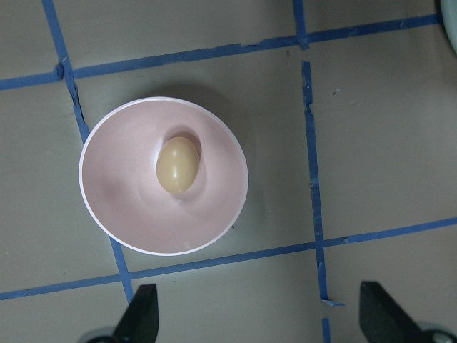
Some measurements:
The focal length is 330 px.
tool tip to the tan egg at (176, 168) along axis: 6.2 inches
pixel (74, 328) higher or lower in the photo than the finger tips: lower
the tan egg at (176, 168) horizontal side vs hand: left
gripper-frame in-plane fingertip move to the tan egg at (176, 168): left 2.5 inches, up 1.8 inches
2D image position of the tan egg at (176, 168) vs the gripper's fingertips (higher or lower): higher
